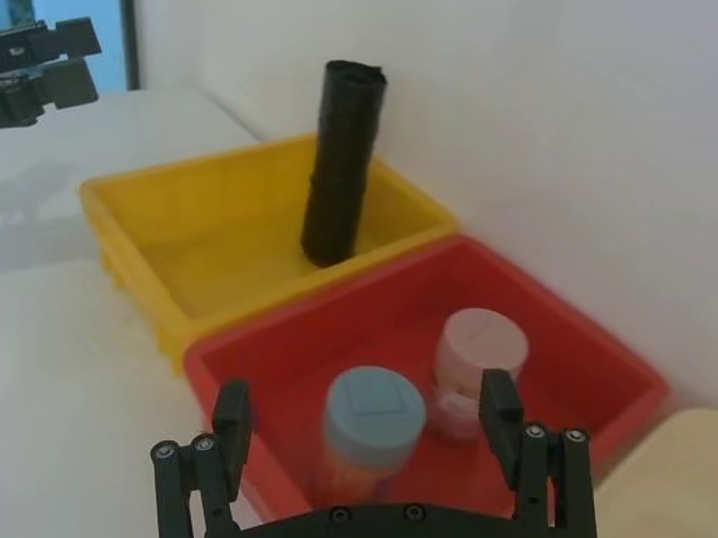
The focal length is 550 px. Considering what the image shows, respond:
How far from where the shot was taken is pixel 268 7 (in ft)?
1.802

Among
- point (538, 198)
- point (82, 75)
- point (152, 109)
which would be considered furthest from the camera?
point (152, 109)

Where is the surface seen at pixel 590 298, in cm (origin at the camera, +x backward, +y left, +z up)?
(-37.4, -15.7, -2.0)

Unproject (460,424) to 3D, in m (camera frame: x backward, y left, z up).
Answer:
(-0.329, -0.061, -0.093)

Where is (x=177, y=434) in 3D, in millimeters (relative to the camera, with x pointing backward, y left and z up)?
(-327, 110, -100)

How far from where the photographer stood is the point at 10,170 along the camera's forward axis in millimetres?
498

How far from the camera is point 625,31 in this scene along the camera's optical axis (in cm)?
30.6

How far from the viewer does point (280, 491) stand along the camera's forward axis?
0.241m

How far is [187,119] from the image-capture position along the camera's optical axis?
0.634 meters

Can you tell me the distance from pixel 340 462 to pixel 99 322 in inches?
8.68

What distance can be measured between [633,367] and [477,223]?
0.153 meters

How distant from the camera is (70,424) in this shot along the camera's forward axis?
12.72 inches

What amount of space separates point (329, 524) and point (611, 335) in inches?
12.22

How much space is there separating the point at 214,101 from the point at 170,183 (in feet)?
0.978

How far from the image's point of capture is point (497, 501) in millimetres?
323

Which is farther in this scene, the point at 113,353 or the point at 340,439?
the point at 113,353

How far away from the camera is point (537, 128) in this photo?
366 millimetres

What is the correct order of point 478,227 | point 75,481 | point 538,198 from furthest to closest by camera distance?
1. point 478,227
2. point 538,198
3. point 75,481

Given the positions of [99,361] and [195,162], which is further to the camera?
[195,162]

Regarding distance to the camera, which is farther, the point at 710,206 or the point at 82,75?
the point at 710,206

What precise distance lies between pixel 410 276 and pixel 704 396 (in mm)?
196

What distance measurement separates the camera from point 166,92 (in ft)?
2.220

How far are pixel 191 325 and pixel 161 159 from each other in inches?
12.09
